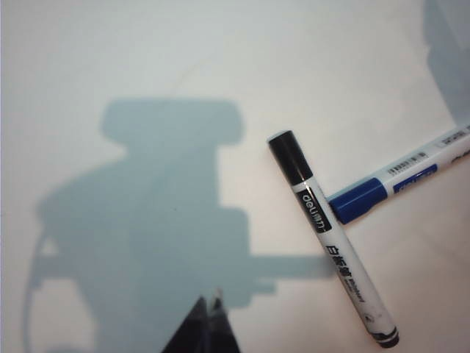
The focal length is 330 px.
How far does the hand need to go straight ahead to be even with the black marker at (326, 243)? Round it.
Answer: 9 cm
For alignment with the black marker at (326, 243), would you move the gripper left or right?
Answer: right
